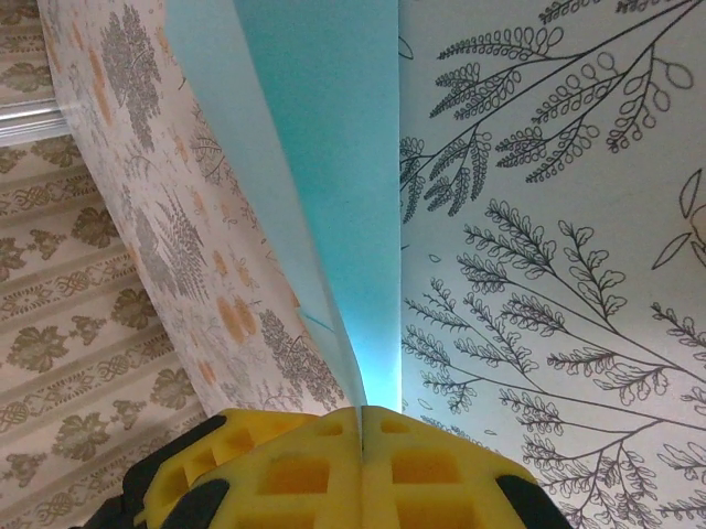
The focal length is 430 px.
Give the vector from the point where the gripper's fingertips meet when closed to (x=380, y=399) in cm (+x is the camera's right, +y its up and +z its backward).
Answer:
(0.8, -1.4, -6.5)

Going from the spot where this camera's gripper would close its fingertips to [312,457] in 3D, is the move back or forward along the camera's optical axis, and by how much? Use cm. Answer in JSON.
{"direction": "back", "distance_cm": 2.2}

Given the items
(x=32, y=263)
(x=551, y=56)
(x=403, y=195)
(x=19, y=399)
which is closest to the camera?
(x=551, y=56)

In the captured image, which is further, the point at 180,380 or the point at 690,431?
the point at 180,380

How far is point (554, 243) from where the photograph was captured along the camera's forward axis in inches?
3.76

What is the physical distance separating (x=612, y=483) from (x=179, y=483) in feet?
0.437

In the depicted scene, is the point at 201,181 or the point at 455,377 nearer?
the point at 455,377

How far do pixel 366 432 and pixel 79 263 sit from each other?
72.2cm

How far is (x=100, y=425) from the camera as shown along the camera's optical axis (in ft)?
2.066

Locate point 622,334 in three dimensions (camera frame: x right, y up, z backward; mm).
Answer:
(57, -15, -91)

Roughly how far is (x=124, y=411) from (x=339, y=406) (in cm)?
56.2

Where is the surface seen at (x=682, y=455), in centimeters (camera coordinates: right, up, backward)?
(7.0, -4.1, -9.1)

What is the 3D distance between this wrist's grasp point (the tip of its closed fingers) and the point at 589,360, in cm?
5.5

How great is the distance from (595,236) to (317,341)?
14.7 centimetres

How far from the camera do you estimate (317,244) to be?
0.444ft

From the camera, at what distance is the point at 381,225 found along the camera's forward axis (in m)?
0.132

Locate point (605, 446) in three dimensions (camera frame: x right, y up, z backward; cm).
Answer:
(6.2, -4.5, -10.6)

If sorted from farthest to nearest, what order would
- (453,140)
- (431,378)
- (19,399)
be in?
(19,399), (431,378), (453,140)

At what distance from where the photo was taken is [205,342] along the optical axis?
0.436 meters

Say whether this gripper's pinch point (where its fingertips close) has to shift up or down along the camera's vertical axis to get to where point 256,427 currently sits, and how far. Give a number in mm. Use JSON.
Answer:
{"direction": "down", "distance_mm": 22}

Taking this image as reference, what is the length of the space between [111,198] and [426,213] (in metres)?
0.550

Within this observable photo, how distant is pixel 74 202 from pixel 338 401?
64.1 centimetres

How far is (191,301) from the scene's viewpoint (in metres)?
0.416

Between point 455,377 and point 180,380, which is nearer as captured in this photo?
point 455,377

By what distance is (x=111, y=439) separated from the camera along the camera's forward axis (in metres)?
0.634

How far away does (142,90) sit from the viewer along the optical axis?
282 millimetres

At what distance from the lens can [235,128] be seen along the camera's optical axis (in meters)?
0.165
